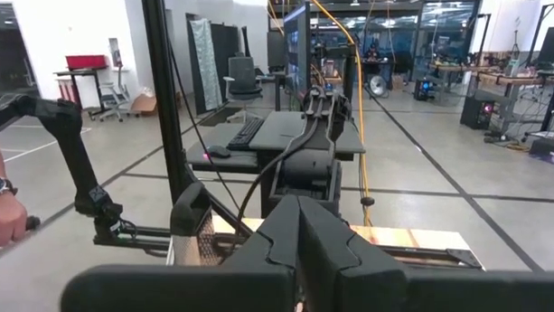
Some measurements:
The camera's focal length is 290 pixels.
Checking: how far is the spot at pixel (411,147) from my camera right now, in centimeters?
413.6 centimeters.

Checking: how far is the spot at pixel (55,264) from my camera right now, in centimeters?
190.5 centimeters.

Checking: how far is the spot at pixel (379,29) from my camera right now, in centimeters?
635.8 centimeters.

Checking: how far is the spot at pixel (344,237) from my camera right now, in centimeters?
7.2 centimeters.

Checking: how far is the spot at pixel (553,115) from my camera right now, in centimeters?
405.7 centimeters.

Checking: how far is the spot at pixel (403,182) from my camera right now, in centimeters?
313.3 centimeters.

